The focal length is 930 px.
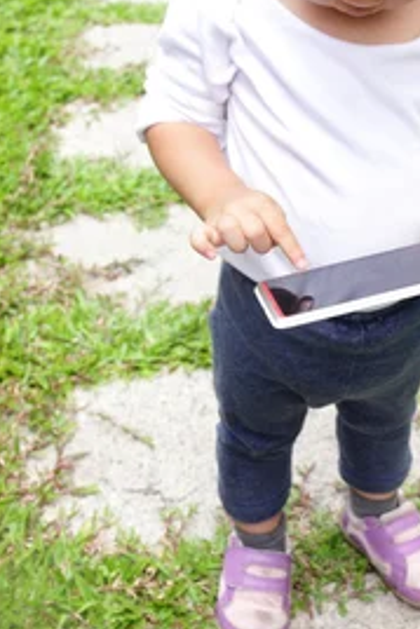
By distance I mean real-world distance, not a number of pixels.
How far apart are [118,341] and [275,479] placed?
0.67 metres

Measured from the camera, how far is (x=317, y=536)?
68.7 inches

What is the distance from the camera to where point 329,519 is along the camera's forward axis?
177 centimetres

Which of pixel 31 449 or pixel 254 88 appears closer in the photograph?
pixel 254 88

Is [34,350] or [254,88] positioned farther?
[34,350]

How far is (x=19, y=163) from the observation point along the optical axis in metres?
2.57

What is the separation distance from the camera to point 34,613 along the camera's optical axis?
1.62 meters

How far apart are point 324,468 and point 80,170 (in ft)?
3.73

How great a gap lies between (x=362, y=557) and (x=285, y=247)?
83 cm

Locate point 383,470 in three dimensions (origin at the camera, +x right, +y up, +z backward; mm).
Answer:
(287, -254, -1554)

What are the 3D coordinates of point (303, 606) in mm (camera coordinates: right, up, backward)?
(162, -488, -1637)

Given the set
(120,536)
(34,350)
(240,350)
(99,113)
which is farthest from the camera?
(99,113)

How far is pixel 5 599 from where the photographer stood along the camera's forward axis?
162 cm

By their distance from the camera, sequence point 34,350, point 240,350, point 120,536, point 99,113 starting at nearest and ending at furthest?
point 240,350
point 120,536
point 34,350
point 99,113

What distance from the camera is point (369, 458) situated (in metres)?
1.55

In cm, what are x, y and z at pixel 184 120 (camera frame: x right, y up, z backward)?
(-3, 25, -119)

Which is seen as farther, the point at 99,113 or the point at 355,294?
the point at 99,113

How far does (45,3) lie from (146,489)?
2.12 metres

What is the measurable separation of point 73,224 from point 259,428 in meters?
1.17

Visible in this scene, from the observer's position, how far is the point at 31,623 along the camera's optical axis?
160cm

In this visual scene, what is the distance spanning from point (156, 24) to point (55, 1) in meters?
0.42

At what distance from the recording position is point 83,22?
126 inches

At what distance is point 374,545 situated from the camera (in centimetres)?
164
